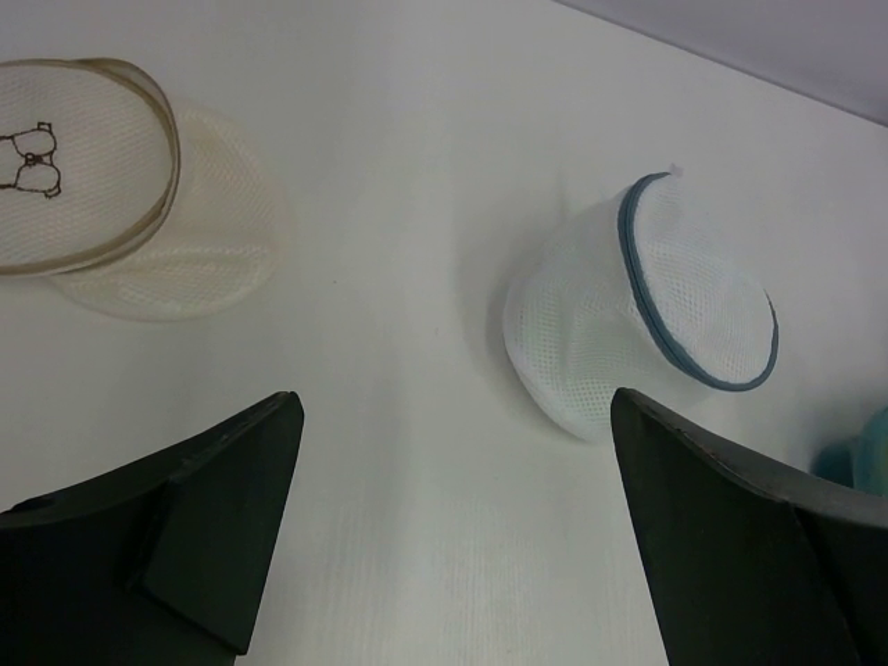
What are the camera-frame x, y, z coordinates of the blue zip strip, in mm? The axes are x right, y down, z forward.
=> (133, 12, 318)
